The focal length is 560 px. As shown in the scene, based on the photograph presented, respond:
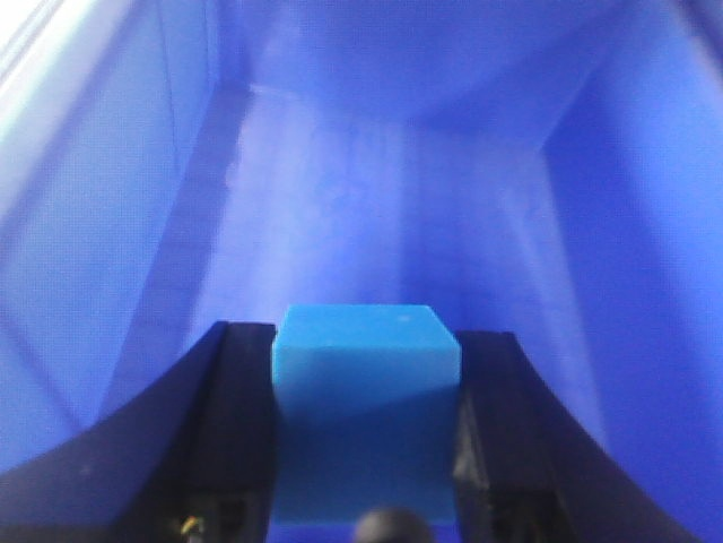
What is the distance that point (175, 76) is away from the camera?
14.29 inches

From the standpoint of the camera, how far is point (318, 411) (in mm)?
95

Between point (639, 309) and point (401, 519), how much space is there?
0.31 metres

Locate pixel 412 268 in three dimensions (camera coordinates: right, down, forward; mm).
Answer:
(48, 17, 415)

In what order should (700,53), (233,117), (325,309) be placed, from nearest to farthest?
1. (325,309)
2. (700,53)
3. (233,117)

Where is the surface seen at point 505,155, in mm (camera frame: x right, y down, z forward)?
(145, -83, 515)

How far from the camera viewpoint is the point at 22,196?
0.649ft

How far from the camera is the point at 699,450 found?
0.29 metres

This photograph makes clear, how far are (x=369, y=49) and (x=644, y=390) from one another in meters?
0.31

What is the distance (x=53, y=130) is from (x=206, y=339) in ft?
0.50

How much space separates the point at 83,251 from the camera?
25.7 centimetres

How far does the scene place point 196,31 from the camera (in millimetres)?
393

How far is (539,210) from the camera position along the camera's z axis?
0.48 metres

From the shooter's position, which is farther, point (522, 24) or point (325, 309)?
point (522, 24)

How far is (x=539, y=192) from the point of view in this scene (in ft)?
1.62

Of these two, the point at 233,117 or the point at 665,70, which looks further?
the point at 233,117

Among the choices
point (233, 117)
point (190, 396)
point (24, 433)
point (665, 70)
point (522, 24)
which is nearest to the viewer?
point (190, 396)

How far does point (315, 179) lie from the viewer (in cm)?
44.9

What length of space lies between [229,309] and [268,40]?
0.726 feet

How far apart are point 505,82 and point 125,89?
31.8 centimetres

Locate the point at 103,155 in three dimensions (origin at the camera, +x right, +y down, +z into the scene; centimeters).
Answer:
(-11.5, -4.2, 26.4)

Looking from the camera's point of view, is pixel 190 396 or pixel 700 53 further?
pixel 700 53

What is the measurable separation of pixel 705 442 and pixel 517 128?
310 mm
